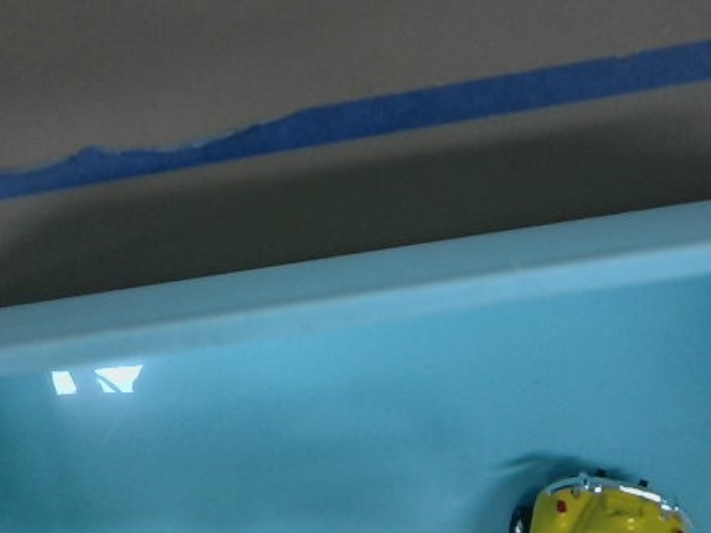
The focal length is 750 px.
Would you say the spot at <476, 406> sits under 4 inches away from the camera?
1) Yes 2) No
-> 2
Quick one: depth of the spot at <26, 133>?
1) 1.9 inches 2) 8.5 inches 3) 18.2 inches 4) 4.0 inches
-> 2
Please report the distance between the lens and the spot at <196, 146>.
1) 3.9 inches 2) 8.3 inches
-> 2
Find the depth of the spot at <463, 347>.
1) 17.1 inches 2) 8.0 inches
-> 2
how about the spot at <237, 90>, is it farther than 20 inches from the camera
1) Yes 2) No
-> 2
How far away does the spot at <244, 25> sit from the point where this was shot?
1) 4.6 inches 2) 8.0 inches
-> 2
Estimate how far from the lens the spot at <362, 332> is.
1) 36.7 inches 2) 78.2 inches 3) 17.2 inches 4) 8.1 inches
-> 4
